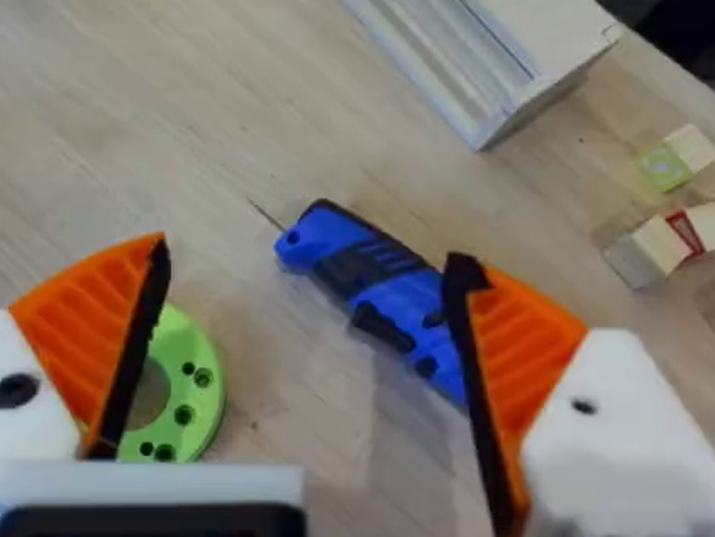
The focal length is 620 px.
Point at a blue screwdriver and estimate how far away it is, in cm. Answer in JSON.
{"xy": [375, 293], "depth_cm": 31.4}
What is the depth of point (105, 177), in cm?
34.9
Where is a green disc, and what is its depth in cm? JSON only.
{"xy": [177, 392], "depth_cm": 29.3}
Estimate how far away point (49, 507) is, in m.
0.109
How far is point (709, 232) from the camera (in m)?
0.378
